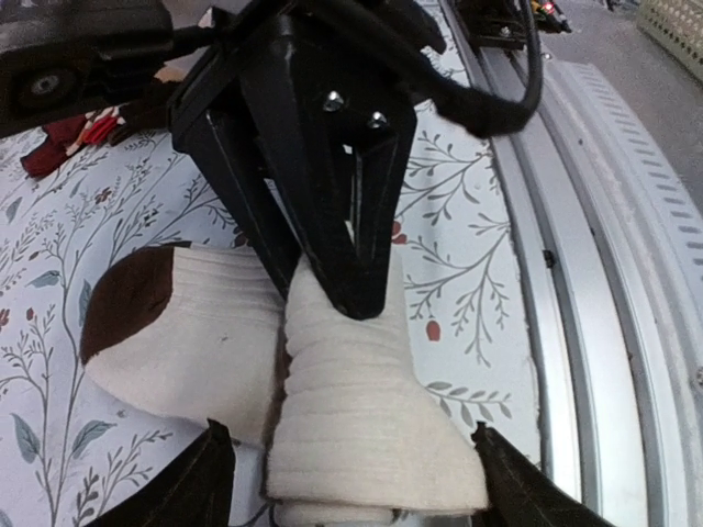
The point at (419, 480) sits 7.0 cm from the camera.
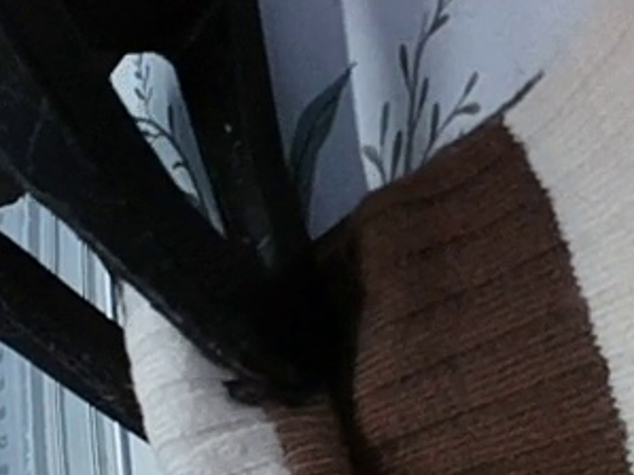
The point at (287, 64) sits 13.0 cm from the camera.
